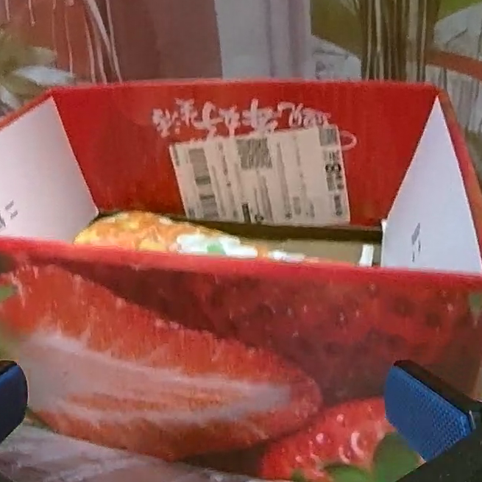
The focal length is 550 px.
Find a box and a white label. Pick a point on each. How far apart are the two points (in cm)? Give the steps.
Box: at (176, 357), depth ≈ 21.8 cm
White label: at (282, 177), depth ≈ 40.6 cm
Gap across the image ≈ 11.4 cm
Depth gap = 40.6 - 21.8 = 18.8 cm
Total distance = √(gap across the image² + depth gap²) = √(11.4² + 18.8²) = 22.0 cm
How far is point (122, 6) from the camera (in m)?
0.525
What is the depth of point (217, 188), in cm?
42.7
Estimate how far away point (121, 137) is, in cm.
43.1
